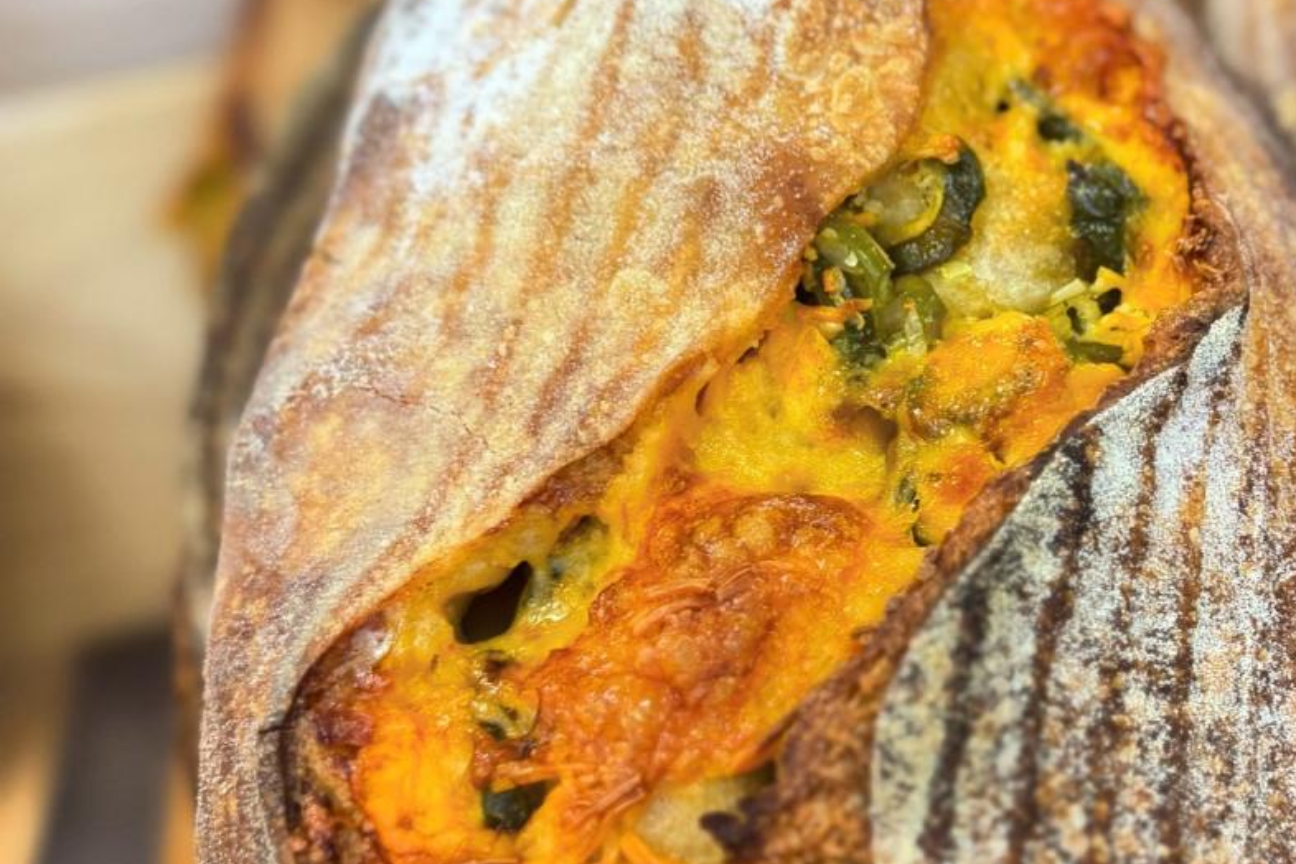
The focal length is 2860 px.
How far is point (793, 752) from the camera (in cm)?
28.9
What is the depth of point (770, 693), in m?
0.294
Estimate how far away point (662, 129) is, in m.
0.327
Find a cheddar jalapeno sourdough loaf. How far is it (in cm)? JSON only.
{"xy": [325, 37], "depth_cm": 46.9}
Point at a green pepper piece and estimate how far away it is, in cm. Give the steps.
Location: (947, 215)
Endpoints: (914, 272), (973, 149)
Size in pixels = sqrt((973 - 914)^2 + (272 - 149)^2) = 136 px
Physical size: about 1.5 cm
Distance = focal length * physical size / size in pixels = 2860 * 1.5 / 136 = 31.5 cm
